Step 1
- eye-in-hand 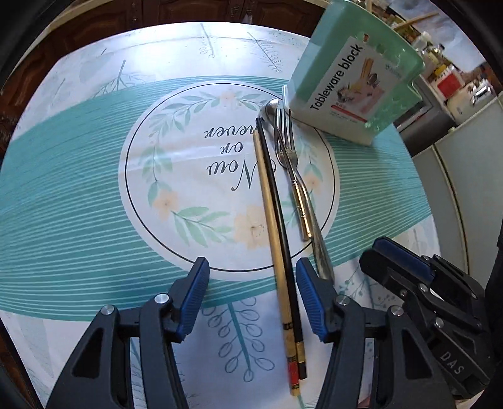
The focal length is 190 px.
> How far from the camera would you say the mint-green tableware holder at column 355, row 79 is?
Approximately 11.6 centimeters
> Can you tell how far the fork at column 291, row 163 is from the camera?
Approximately 15.7 centimeters
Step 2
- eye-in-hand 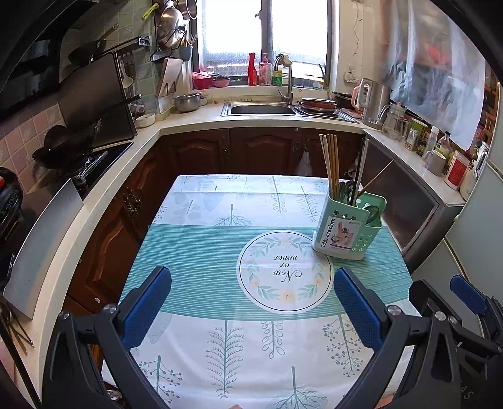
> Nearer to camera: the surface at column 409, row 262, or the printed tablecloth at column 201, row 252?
The printed tablecloth at column 201, row 252
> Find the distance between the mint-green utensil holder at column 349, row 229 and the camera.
Approximately 33.3 centimeters
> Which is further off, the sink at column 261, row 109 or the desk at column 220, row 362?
The sink
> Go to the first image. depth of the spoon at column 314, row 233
Approximately 14.7 centimeters
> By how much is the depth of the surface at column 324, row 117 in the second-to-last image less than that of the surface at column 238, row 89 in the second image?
102.1 centimeters
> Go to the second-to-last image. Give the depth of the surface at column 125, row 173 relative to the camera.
Approximately 12.9 centimeters
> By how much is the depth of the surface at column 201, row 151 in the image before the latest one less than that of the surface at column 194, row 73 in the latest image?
93.6 centimeters
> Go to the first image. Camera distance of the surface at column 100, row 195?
Approximately 11.9 centimeters
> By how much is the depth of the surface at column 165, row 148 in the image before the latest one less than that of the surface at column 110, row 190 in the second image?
30.1 centimeters
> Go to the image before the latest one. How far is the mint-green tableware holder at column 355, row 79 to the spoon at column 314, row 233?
Approximately 13.8 centimeters
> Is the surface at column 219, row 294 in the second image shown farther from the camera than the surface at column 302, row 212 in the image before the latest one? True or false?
True
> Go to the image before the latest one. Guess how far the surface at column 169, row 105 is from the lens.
Approximately 15.6 centimeters
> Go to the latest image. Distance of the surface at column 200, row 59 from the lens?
Approximately 111.1 centimeters
